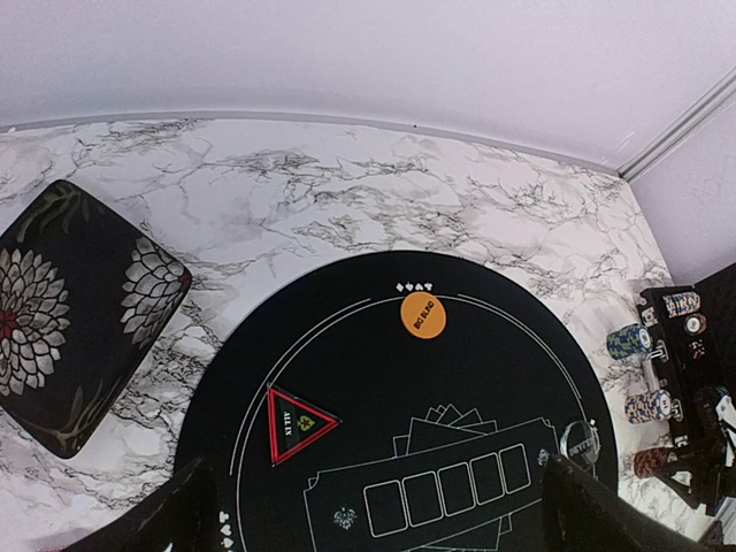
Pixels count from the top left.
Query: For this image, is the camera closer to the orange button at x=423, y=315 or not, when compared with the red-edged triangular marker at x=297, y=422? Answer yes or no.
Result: No
